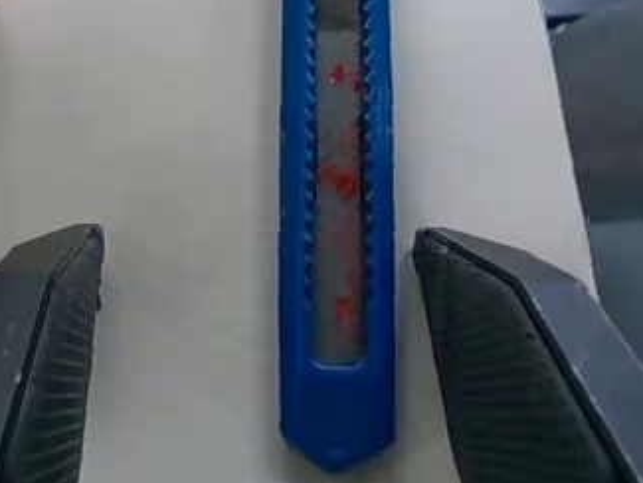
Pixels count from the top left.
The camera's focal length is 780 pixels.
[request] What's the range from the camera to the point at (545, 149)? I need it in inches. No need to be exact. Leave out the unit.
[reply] 4
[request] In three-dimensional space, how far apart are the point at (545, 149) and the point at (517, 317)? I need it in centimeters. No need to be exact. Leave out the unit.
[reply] 4
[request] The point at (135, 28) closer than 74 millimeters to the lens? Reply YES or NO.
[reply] NO.
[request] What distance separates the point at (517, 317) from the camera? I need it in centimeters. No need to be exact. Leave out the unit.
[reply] 8
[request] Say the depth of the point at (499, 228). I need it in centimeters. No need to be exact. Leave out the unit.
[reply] 10
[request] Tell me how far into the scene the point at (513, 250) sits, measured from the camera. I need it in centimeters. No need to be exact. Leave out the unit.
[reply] 10
